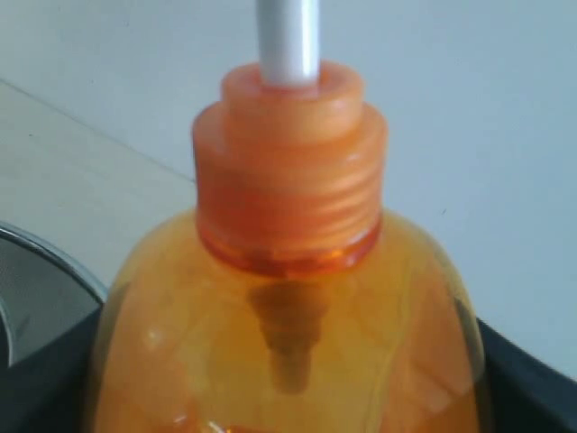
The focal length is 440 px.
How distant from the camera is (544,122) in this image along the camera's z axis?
0.338m

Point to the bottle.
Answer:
[289,334]

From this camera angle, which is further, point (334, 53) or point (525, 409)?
point (334, 53)

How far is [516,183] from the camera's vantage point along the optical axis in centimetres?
36.6

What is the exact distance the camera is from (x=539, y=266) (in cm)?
39.6

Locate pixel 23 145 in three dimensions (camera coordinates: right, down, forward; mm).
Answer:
(-232, -46, 395)

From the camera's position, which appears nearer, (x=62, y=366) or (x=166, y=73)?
(x=62, y=366)

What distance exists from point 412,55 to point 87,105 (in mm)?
308

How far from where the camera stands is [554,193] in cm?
36.2

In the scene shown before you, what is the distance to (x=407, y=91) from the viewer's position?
352 millimetres

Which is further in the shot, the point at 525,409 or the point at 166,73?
the point at 166,73

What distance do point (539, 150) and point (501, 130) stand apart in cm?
3.3

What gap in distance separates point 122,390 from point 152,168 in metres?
0.374

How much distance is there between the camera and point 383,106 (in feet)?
1.186

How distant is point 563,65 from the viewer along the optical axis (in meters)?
0.317

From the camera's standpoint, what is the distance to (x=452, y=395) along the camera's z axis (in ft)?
0.289

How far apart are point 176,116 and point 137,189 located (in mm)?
77

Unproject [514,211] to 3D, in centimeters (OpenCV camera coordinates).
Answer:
(19.2, 1.1, 37.8)
